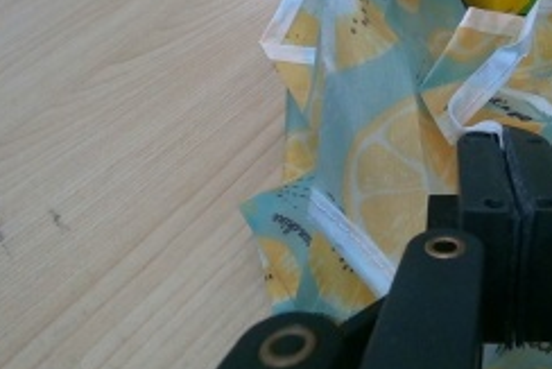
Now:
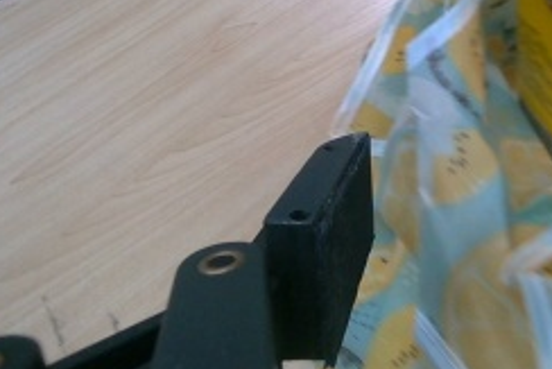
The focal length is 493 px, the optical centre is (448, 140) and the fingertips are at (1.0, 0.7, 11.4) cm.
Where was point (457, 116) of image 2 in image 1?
out of view
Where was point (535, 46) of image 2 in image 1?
out of view
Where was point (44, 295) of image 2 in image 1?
out of view
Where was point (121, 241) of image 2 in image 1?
[60, 145]
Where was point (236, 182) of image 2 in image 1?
[177, 86]
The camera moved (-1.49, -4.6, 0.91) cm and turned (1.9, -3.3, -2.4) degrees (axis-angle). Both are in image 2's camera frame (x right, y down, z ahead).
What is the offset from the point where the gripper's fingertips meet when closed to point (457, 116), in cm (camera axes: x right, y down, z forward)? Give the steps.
Same point in image 1: out of view, so can't triangulate
Depth by eye ≈ 17.6 cm
Right of the camera = (x − centre x) × depth / focal length = (457 − 448) × 17.6 / 493 = 0.3 cm
Down from the camera = (y − centre y) × depth / focal length = (116 − 140) × 17.6 / 493 = -0.9 cm
From the fingertips = (right, down, depth) − fingertips = (0.3, -0.9, 17.6) − (1.0, 0.7, 11.4) = (-0.7, -1.6, 6.2) cm
Between the fingers? no
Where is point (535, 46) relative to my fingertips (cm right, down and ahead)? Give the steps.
Same point in image 1: out of view, so can't triangulate
Depth by eye ≈ 19.1 cm
Right of the camera = (x − centre x) × depth / focal length = (535 − 448) × 19.1 / 493 = 3.4 cm
Down from the camera = (y − centre y) × depth / focal length = (46 − 140) × 19.1 / 493 = -3.6 cm
From the fingertips = (right, down, depth) − fingertips = (3.4, -3.6, 19.1) − (1.0, 0.7, 11.4) = (2.4, -4.3, 7.7) cm
Between the fingers? no
